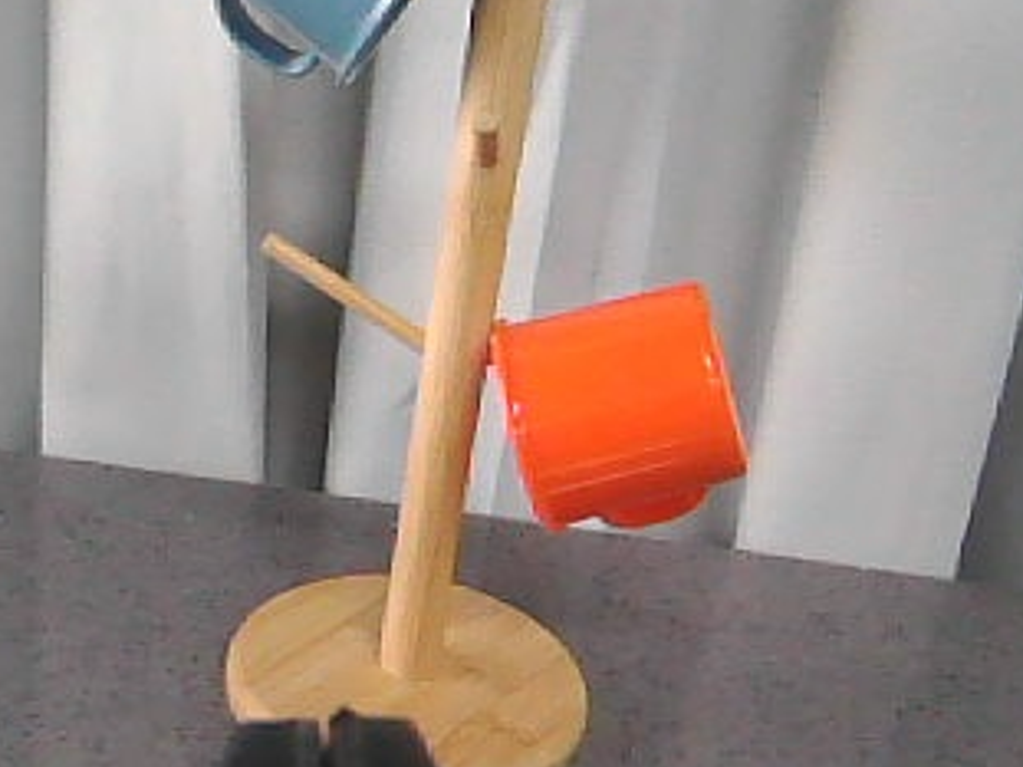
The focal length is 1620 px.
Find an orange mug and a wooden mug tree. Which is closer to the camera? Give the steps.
Orange mug: at (616, 386), depth ~ 50.1 cm
Wooden mug tree: at (412, 646), depth ~ 57.3 cm
Compare the depths: 50.1 < 57.3
Closer: orange mug
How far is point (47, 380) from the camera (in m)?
0.725
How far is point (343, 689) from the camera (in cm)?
57.0
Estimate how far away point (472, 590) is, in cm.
63.4
